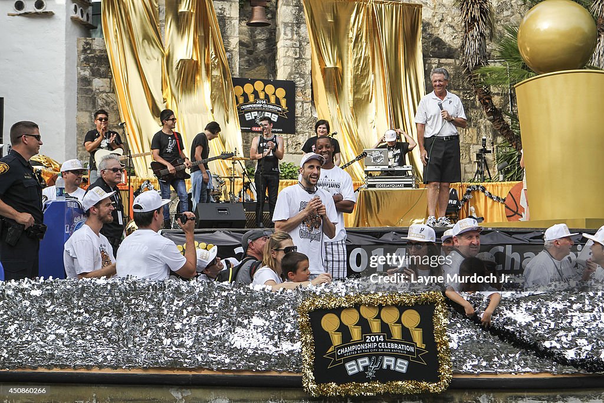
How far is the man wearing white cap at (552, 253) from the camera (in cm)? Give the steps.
Edge pixels: (550, 226), (550, 283)
Actual size ≈ 30.9 cm
Size in the image = 283 − 226 = 57 px
Focal length ≈ 1580 px
Depth = focal length × actual size ÷ size in the image = 1580 × 30.9 ÷ 57 = 856.5 cm
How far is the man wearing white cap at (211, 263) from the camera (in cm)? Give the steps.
Edge pixels: (213, 246), (212, 281)
Actual size ≈ 25.9 cm
Size in the image = √((213 − 212)² + (281 − 246)²) = 35 px
Depth = focal length × actual size ÷ size in the image = 1580 × 25.9 ÷ 35 = 1169.2 cm
